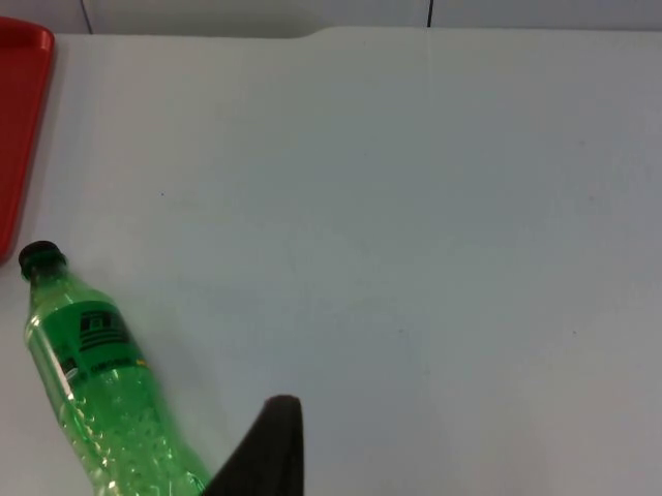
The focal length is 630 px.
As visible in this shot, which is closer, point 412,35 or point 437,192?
point 437,192

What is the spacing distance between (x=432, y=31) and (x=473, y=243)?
0.33 metres

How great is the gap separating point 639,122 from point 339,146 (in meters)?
0.29

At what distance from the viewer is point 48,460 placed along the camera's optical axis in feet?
1.32

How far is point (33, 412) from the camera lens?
42.4cm

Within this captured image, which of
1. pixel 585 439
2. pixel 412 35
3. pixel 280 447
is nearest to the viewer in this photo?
pixel 280 447

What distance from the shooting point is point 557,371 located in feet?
1.45

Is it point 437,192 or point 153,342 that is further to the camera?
point 437,192

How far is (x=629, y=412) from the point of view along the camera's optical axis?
1.383ft

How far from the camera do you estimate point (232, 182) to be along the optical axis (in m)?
0.57

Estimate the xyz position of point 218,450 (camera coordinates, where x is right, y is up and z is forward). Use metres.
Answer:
(-0.071, -0.118, 0.406)

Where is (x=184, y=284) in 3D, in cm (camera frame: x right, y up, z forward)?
(-11.4, -1.5, 49.4)

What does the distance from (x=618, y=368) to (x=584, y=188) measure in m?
0.18

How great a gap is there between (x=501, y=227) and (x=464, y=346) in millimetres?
127

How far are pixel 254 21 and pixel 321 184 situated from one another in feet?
0.96

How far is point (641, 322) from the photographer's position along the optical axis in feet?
1.53

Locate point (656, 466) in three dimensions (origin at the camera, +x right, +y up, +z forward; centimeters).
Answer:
(20.4, -12.6, 39.7)

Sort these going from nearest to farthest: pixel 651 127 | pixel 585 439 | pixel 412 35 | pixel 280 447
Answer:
pixel 280 447
pixel 585 439
pixel 651 127
pixel 412 35

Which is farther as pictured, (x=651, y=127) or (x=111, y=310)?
(x=651, y=127)

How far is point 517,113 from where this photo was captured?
63.1 centimetres

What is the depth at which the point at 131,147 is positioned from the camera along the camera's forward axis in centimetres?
60.2

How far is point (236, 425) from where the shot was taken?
417 millimetres

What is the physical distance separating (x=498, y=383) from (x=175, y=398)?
0.22m
